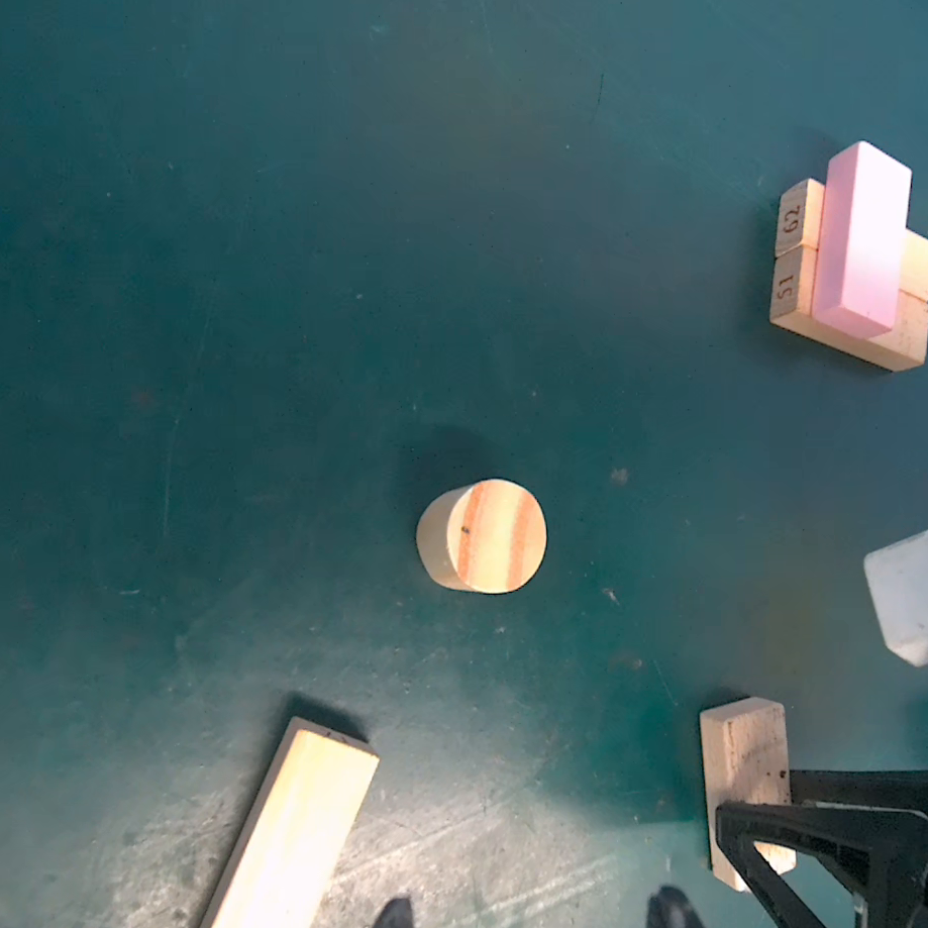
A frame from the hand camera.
1. Suppose a camera move to centre the pink bar is too large. Which side of centre will the pink bar end up on, left or right?
Left.
2. Sweeping the pink bar away from the tan cylinder located at (479, 533) means moving it which way in the image, right or left?
Right.
3. If someone viewed this photo upside down, would the pink bar look higher than the tan cylinder located at (479, 533) to them?
No.
